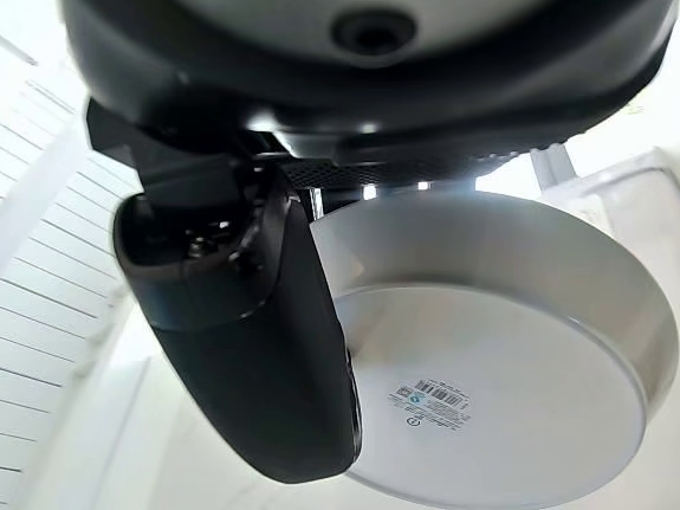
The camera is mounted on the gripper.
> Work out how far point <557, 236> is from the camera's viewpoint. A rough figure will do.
around 0.12 m
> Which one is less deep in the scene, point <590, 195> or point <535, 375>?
point <535, 375>
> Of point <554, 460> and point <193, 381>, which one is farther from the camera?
point <554, 460>
